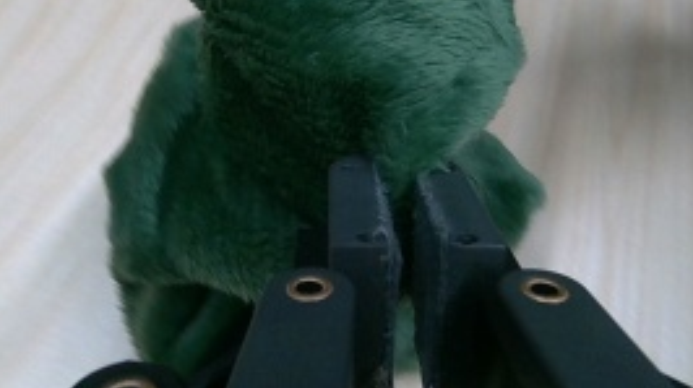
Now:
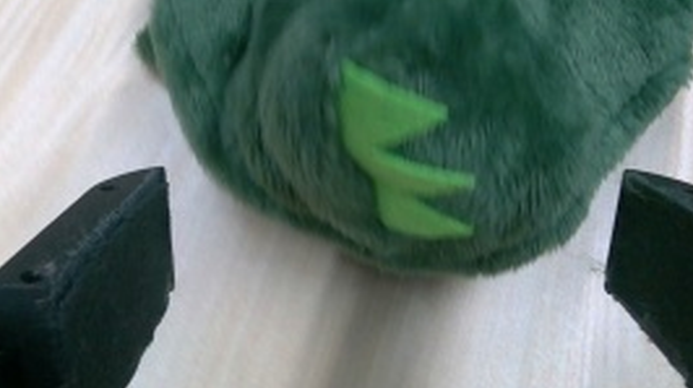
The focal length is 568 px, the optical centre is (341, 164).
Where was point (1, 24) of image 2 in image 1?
[12, 184]
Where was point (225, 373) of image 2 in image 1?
out of view
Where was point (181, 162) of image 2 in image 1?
hidden
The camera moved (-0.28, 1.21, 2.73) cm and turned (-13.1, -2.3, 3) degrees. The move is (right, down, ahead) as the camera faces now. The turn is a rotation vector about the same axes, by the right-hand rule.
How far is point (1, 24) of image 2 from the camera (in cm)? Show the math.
Match in image 1: (12, 184)
Lens distortion: small
Without the rotation = (12, 184) rotated by (13.1, 2.3, -3) degrees = (35, 70)
Disparity in y = 70 - 24 = 46 px
Pixels from centre = 70 - 164 = -94 px
Depth = (focal length * move down - pixels from centre * move ahead) / disparity = (568 * 1.21 - (-94) * 2.73) / 46 = (687.28 - (-256.62)) / 46 = 943.9 / 46 = 20.5 cm
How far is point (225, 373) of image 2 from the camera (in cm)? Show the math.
Match in image 1: out of view, so can't triangulate
Depth by eye: about 15.6 cm
